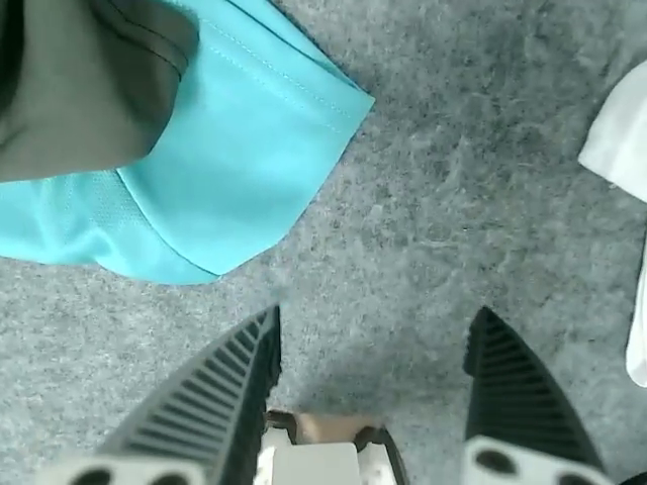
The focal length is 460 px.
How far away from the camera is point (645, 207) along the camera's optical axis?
8.22 inches

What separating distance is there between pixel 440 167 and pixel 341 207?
0.046m

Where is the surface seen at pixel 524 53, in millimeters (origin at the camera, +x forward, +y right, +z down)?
(181, 80, -75)

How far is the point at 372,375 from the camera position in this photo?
23.5 centimetres

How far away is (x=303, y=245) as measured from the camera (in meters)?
0.206

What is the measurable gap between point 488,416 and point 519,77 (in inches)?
5.84

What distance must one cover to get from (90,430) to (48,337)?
0.058 meters

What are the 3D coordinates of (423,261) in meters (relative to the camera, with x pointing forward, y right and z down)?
(0.212, 0.047, 0.008)

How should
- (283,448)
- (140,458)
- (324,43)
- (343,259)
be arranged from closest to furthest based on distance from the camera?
(140,458), (324,43), (343,259), (283,448)

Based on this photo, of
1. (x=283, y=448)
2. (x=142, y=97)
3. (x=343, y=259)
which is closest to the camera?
(x=142, y=97)

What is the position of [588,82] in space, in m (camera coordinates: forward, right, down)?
(0.187, 0.109, -0.066)

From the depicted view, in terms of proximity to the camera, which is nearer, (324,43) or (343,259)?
(324,43)

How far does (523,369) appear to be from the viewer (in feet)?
0.322

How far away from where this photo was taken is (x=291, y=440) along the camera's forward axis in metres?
0.246

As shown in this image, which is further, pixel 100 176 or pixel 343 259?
pixel 343 259

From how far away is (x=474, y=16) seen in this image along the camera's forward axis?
6.90 inches

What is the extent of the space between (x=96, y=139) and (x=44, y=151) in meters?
0.018

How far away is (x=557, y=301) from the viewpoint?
22.5 centimetres

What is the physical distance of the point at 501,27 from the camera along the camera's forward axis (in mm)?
177

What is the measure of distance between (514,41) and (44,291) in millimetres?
228

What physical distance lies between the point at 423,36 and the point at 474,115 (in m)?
0.038

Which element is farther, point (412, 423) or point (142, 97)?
point (412, 423)

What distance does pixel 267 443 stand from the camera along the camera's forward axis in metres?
0.239
